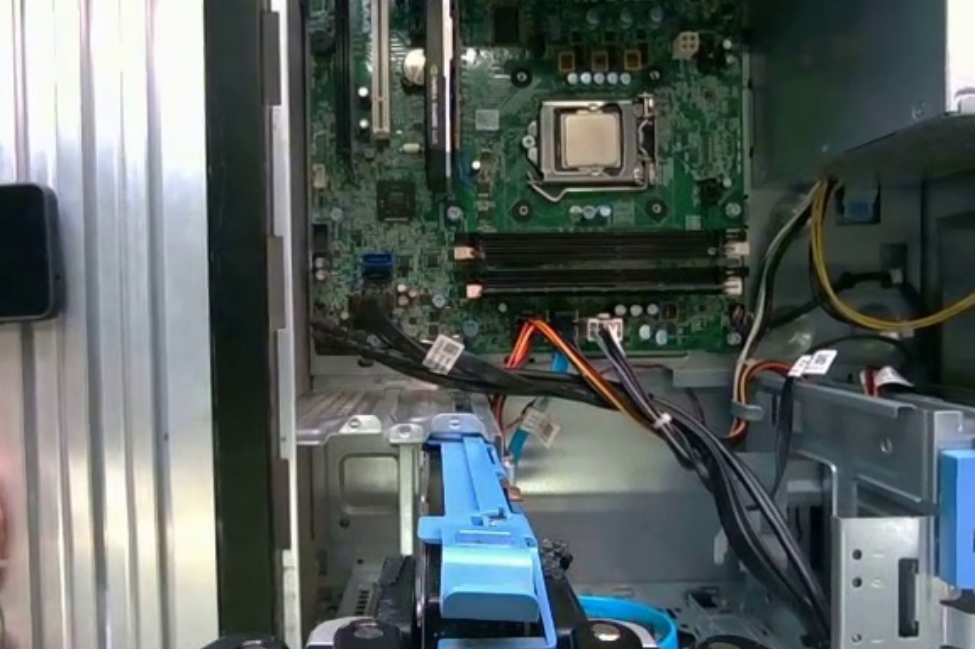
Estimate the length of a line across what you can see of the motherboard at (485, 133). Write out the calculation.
True size ~ 24.4 cm
Edge pixels: (309, 135), (743, 131)
Size in the image = sqrt((743 - 309)**2 + (135 - 131)**2) = 434 px
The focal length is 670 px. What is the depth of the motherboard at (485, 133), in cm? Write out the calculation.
Depth = focal length * true size / size in the image = 670 * 24.4 / 434 = 37.7 cm
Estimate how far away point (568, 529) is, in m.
0.40
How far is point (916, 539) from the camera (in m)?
0.23
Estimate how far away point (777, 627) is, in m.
0.35
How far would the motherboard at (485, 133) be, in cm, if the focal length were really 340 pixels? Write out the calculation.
Depth = focal length * true size / size in the image = 340 * 24.4 / 434 = 19.1 cm
